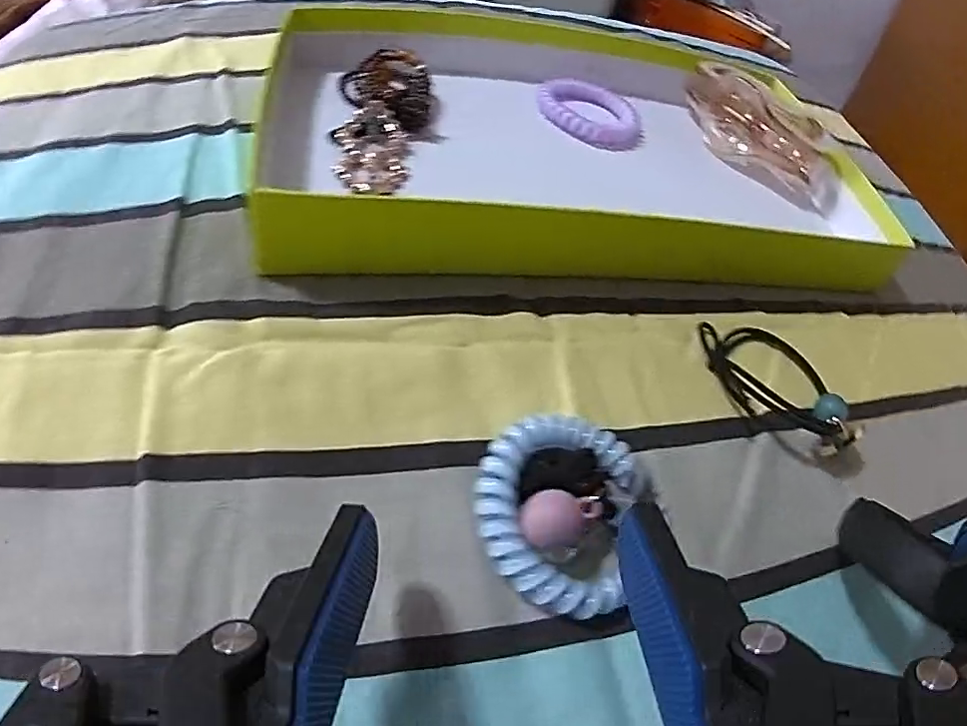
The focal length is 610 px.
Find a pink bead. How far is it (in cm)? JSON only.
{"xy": [551, 518], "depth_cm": 13.9}
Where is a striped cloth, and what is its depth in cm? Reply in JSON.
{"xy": [74, 432], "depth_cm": 13.9}
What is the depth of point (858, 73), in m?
1.208
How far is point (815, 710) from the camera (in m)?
0.061
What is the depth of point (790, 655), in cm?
7.2
